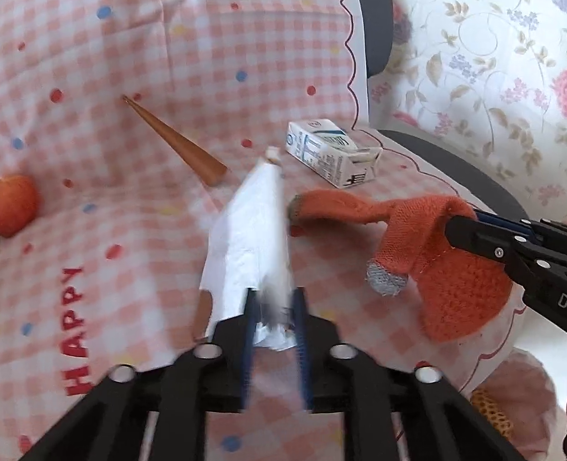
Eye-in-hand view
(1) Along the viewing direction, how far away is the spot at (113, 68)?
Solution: 21.2 centimetres
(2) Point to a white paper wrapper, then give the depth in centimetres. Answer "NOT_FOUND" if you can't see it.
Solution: (245, 246), 13.7 centimetres
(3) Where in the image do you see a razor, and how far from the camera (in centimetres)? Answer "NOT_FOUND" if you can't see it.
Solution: NOT_FOUND
